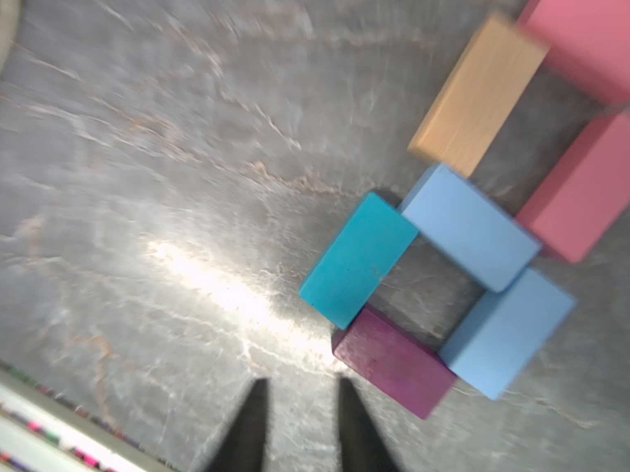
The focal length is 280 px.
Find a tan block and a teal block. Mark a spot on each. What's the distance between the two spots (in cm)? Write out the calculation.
Tan block: pixel (478, 93), depth ≈ 12.4 cm
Teal block: pixel (358, 259), depth ≈ 13.5 cm
Offset across the image ≈ 8.7 cm
Depth offset = 13.5 - 12.4 = 1.1 cm
Distance = √(offset across the image² + depth offset²) = √(8.7² + 1.1²) = 8.8 cm
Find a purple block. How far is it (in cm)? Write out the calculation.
Location: (393, 362)
Edge pixels: (348, 327), (443, 396)
Size in the image = √((443 - 348)² + (396 - 327)²) = 117 px
Actual size ≈ 6.0 cm
Distance = focal length × actual size / size in the image = 280 × 6.0 / 117 = 14.4 cm
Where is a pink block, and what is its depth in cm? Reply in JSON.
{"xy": [604, 47], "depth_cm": 11.9}
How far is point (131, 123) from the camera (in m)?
0.147
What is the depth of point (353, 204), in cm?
14.7
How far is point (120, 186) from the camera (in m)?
0.152
